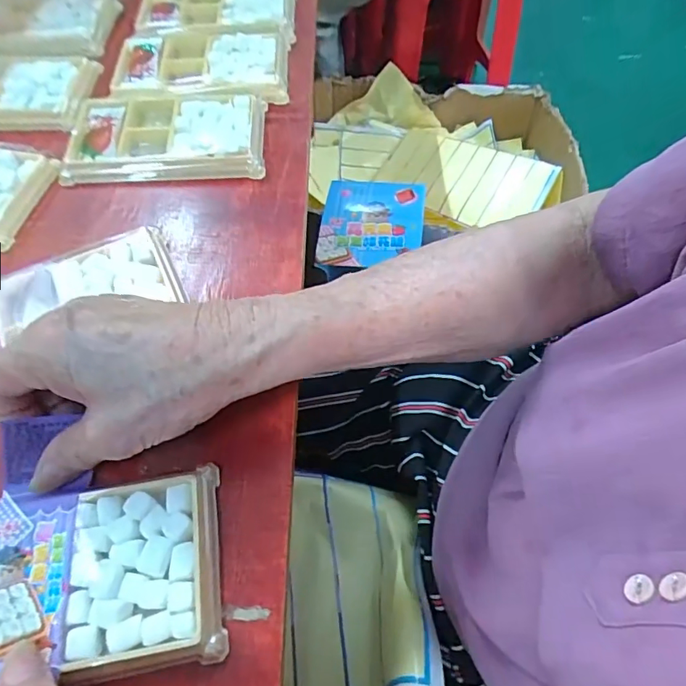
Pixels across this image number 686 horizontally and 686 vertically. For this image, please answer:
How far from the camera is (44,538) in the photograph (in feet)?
0.691

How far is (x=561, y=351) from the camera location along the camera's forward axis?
0.257 m

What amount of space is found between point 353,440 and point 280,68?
1.044 ft

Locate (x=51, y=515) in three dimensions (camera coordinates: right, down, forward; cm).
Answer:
(-12.9, 7.6, 21.5)

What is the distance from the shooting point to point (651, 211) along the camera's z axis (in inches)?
8.92

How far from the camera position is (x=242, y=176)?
0.334 metres

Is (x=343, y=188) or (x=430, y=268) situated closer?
(x=430, y=268)

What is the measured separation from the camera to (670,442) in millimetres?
191

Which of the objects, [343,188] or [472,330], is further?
[343,188]

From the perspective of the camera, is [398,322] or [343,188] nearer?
[398,322]

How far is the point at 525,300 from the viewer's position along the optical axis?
255 mm

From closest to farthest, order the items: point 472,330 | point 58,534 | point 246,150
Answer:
1. point 58,534
2. point 472,330
3. point 246,150

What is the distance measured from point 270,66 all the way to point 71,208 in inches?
7.18

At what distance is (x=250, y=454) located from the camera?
24.3 cm

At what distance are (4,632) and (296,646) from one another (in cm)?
20.9

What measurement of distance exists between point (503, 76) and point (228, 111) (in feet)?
4.174

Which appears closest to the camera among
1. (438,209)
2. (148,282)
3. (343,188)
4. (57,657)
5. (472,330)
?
(57,657)

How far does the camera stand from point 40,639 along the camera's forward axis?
0.636 feet

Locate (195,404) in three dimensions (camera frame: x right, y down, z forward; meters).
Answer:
(-0.059, 0.025, 0.194)

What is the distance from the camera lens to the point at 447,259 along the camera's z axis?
249 millimetres

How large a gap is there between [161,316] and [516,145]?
3.394 feet

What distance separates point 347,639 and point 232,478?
181mm

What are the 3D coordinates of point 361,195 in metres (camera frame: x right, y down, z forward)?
(0.028, -0.231, 0.758)
